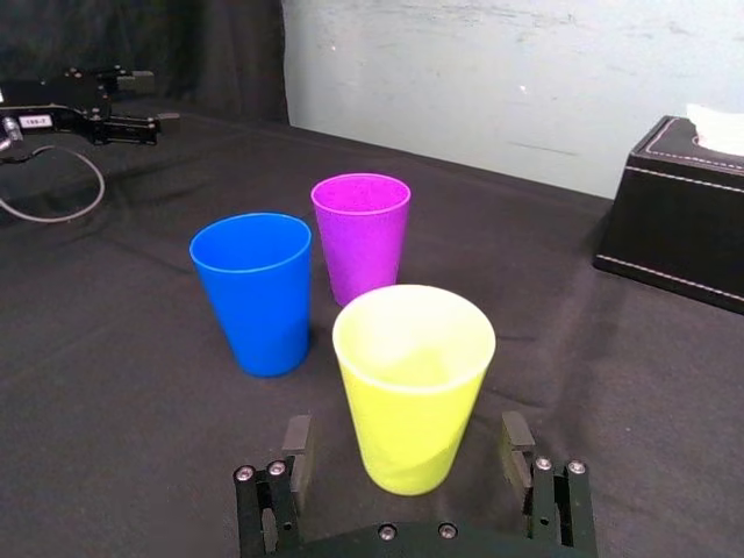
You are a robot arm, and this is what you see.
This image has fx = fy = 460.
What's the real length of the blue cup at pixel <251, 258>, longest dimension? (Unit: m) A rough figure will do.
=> Approx. 0.09m
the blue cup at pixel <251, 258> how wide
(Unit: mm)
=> Approx. 53mm
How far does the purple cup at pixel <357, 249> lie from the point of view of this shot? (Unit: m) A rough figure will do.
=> Approx. 0.28m
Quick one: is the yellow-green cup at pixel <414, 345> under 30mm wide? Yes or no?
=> No
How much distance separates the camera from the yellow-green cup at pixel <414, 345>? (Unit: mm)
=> Approx. 213mm
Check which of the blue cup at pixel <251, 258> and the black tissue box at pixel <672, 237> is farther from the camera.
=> The black tissue box
